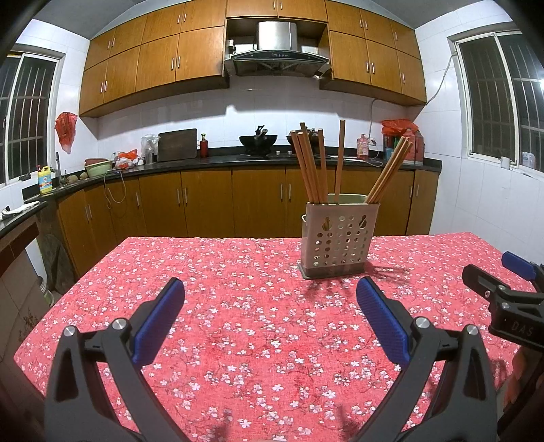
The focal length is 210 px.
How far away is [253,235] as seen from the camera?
160.1cm

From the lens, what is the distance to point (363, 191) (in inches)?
60.46

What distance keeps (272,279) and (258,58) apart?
1.645m

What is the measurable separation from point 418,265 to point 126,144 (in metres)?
2.541

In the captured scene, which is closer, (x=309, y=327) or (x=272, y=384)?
(x=272, y=384)

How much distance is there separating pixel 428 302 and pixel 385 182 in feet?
0.749

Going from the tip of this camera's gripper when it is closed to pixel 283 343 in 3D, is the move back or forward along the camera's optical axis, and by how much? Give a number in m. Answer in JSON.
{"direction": "forward", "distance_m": 0.104}

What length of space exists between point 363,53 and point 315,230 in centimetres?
197.9

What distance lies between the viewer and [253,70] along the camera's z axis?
151.3 cm

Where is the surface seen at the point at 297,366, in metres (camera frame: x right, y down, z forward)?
(0.031, 0.169, 0.201)

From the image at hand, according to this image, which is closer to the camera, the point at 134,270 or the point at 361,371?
the point at 361,371

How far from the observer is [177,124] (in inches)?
69.66

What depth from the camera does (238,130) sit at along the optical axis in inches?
72.63

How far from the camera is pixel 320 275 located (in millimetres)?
374

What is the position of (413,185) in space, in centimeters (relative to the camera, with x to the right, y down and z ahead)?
(127.5, -33.0, 154.3)

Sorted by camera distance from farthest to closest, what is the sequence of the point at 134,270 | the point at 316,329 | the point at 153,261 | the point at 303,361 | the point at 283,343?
the point at 153,261 > the point at 134,270 > the point at 316,329 > the point at 283,343 > the point at 303,361

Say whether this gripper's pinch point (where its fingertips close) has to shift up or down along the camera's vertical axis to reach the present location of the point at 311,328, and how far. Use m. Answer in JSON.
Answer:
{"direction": "down", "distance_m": 0.113}

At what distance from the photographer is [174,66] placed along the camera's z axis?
1.255 meters

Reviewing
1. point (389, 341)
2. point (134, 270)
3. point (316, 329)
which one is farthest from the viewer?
point (134, 270)

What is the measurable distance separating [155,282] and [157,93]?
1.955 metres

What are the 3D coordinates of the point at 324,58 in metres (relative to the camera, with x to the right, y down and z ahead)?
(0.427, -1.318, 1.263)

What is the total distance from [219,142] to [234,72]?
71.1cm

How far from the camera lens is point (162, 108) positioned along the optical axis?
169.4 centimetres

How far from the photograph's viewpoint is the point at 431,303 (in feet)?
0.879

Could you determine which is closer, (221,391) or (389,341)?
(389,341)

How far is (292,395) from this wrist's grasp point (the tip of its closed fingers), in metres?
0.154

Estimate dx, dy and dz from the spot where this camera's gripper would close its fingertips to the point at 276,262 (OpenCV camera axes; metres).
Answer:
(0.011, 0.049, 0.299)
